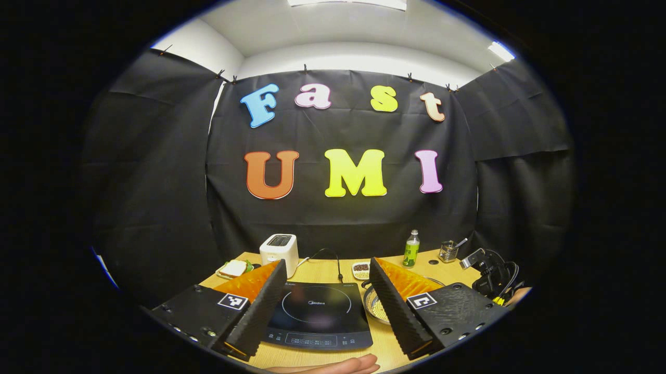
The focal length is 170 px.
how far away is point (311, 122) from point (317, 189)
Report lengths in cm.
44.7 centimetres
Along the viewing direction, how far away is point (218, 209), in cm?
82.0 centimetres
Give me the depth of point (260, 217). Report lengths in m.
0.867 metres
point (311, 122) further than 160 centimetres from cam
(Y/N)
N
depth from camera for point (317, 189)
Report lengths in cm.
89.9 centimetres
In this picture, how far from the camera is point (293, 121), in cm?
89.3 centimetres
